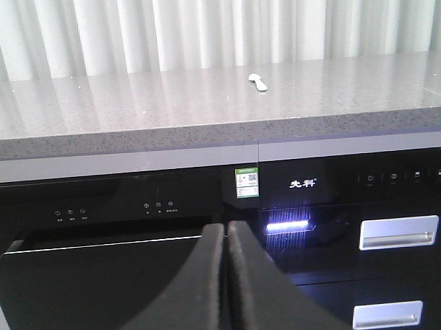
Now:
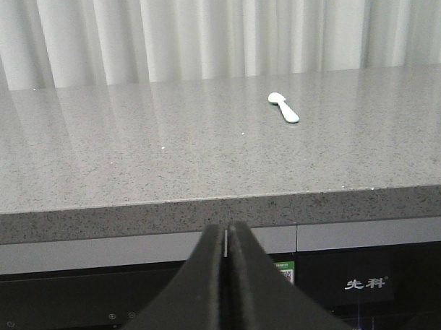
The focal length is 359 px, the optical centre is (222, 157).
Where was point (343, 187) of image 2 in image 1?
[283, 117]
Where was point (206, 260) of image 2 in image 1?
on the gripper
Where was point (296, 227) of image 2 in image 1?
[258, 144]
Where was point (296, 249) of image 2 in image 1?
[258, 160]
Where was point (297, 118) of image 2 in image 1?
[266, 88]
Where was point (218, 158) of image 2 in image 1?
[211, 108]
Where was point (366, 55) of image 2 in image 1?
[329, 49]
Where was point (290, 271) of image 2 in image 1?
[255, 174]
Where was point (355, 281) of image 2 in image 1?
[296, 181]
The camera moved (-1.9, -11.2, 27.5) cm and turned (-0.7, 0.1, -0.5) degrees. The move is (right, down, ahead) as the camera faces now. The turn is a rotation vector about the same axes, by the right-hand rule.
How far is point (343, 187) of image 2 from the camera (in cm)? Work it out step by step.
Same point in image 1: (283, 117)
Lens distortion: small
Without the rotation = (283, 117) rotated by (0.7, -0.1, 0.5) degrees = (283, 113)
Disparity in y = 113 - 187 = -74 px
Pixels from centre = 113 - 157 = -44 px
Depth = (focal length * move down - pixels from centre * move ahead) / disparity = (359 * (-11.2) - (-44) * 27.5) / (-74) = (-4020.8 - (-1210)) / (-74) = -2810.8 / (-74) = 38.0 cm
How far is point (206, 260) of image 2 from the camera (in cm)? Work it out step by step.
Same point in image 1: it moves with the camera, so can't triangulate
Depth by eye ~ 9.1 cm
